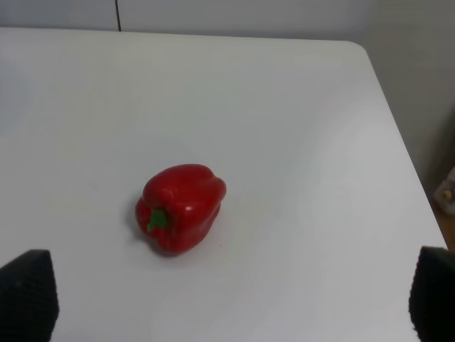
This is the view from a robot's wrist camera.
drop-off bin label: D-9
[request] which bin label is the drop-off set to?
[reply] D-9
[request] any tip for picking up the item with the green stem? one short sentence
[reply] Grip it gently around its sides so it doesn't get squashed or roll away.
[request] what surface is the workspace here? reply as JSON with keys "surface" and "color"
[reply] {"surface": "table", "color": "white"}
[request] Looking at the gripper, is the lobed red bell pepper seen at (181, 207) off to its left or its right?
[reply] Left
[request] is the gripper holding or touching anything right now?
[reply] no, nothing
